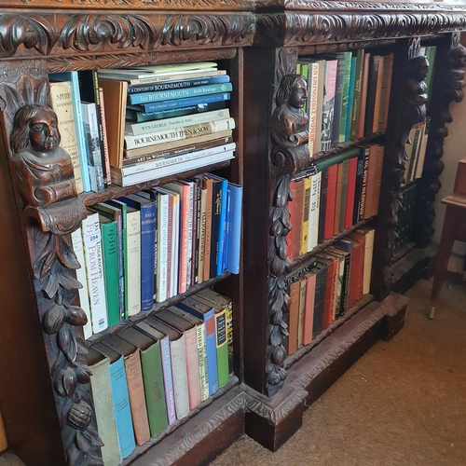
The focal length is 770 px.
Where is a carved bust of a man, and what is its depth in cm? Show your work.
Pixel: (41, 157)
Endpoints: (28, 105), (51, 202)
Apparent span = √((51 − 28)² + (202 − 105)²) = 100 px
True span ≈ 17.2 cm
Distance from the camera = focal length × true span / apparent span = 770 × 17.2 / 100 = 132.4 cm
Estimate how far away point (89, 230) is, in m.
1.541
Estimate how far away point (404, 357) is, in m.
2.426
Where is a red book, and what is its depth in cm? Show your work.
Pixel: (291, 219)
Endpoints: (289, 258), (293, 180)
Apparent span = √((293 − 289)² + (258 − 180)²) = 78 px
True span ≈ 20.5 cm
Distance from the camera = focal length × true span / apparent span = 770 × 20.5 / 78 = 202.4 cm
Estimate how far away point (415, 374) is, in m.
2.339
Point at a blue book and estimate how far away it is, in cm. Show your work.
Pixel: (77, 122)
Endpoints: (67, 71), (89, 190)
Apparent span = √((89 − 67)² + (190 − 71)²) = 121 px
True span ≈ 22.7 cm
Distance from the camera = focal length × true span / apparent span = 770 × 22.7 / 121 = 144.5 cm
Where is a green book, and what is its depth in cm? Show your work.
Pixel: (125, 245)
Endpoints: (119, 200), (127, 318)
Apparent span = √((127 − 119)² + (318 − 200)²) = 118 px
True span ≈ 24.9 cm
Distance from the camera = focal length × true span / apparent span = 770 × 24.9 / 118 = 162.5 cm
